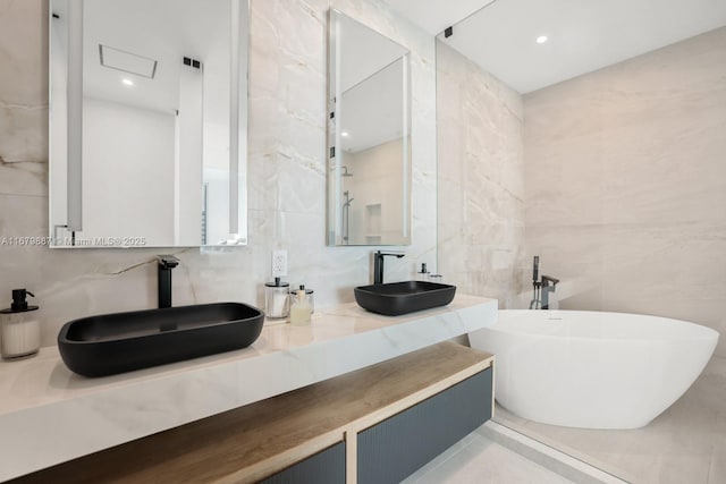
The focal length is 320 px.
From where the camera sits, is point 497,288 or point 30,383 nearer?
point 30,383

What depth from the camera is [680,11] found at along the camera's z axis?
1.53 metres

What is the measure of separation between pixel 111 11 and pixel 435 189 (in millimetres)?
1828

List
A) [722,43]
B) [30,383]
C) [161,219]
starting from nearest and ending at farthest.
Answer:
[30,383] → [161,219] → [722,43]

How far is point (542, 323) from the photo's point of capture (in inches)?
87.5

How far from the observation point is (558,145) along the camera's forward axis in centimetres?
209

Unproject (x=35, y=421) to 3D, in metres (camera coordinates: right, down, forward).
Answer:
(-0.67, 0.37, 0.65)

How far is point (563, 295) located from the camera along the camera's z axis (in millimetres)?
2129

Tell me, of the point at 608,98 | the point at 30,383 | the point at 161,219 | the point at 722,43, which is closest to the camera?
the point at 30,383

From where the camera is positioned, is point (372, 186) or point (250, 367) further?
point (372, 186)

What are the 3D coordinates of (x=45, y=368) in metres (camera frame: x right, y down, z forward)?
(-0.84, 0.34, 0.85)

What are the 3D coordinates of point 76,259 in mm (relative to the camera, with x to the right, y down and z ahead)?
(-943, 56, 1053)

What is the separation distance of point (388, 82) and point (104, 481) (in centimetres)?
215

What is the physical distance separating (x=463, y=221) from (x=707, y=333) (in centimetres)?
133

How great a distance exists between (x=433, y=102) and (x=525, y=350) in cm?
170

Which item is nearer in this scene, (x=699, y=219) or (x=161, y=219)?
(x=161, y=219)

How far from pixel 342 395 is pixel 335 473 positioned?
0.99 ft

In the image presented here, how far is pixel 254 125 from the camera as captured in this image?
1413 millimetres

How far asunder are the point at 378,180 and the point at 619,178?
1.37m

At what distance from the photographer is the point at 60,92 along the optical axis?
1.03 meters

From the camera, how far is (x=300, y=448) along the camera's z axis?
1.01m

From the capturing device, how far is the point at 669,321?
5.38ft

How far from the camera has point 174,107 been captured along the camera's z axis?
1.24 metres
